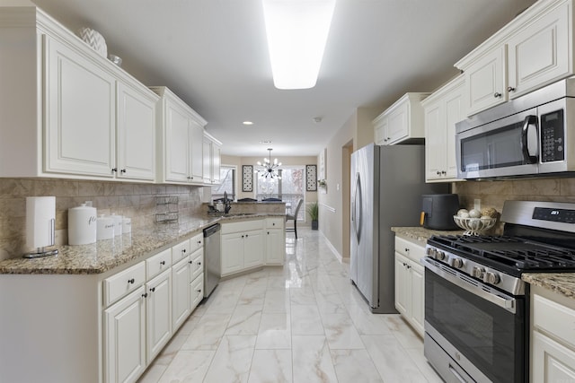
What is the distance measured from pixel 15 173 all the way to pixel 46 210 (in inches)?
10.0

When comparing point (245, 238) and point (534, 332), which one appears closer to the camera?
point (534, 332)

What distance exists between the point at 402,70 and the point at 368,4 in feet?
3.70

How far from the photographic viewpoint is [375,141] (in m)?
3.80

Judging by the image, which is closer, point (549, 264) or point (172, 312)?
point (549, 264)

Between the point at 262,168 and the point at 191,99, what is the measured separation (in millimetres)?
5846

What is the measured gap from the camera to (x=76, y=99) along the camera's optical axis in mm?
1583

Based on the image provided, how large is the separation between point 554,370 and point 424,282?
1005mm

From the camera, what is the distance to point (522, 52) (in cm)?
152

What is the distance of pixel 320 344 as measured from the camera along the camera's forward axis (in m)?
2.17

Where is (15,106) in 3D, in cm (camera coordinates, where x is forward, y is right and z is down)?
(136, -137, -43)

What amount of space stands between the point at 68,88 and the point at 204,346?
203 cm

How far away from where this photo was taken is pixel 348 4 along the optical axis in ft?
5.59

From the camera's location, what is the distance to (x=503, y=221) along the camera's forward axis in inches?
76.9

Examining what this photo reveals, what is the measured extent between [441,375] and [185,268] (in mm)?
2119

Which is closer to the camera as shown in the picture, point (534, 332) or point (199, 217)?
point (534, 332)

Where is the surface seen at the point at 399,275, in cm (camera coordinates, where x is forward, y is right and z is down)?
(259, 108, 82)

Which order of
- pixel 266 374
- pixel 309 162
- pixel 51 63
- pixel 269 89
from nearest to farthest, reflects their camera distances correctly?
pixel 51 63, pixel 266 374, pixel 269 89, pixel 309 162

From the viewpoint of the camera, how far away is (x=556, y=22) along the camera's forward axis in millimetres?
1319

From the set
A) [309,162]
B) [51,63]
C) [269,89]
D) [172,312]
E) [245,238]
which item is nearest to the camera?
[51,63]

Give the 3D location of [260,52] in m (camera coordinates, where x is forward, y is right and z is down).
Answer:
(2.29, -0.23, -1.19)

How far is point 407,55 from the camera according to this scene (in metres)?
2.36

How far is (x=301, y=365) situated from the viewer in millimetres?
1925
